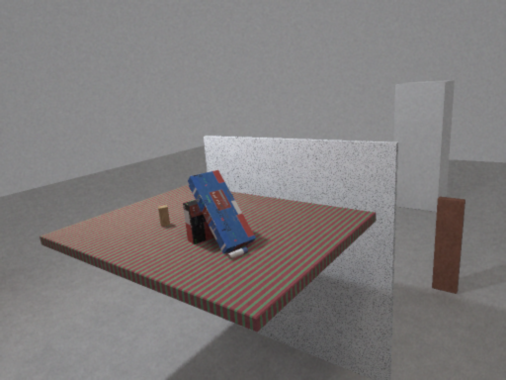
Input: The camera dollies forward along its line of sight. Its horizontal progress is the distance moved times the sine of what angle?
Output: 74°
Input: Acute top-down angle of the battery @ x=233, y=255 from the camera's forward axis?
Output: 53°
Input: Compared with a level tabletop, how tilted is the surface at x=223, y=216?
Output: 46°
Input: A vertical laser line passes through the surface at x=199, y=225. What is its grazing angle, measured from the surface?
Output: 0°
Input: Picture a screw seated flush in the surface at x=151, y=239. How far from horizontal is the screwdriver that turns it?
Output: 90°
